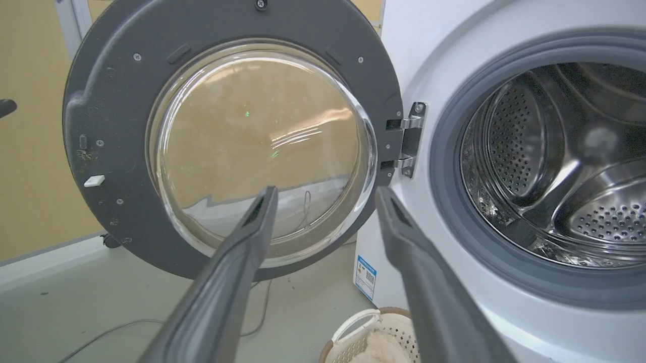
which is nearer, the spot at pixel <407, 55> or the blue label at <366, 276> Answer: The spot at pixel <407, 55>
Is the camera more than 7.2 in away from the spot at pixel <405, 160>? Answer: Yep
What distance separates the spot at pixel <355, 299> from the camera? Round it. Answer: 70 cm
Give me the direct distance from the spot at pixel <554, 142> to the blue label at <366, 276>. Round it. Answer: 56 cm
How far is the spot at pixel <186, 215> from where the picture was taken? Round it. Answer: 33 cm
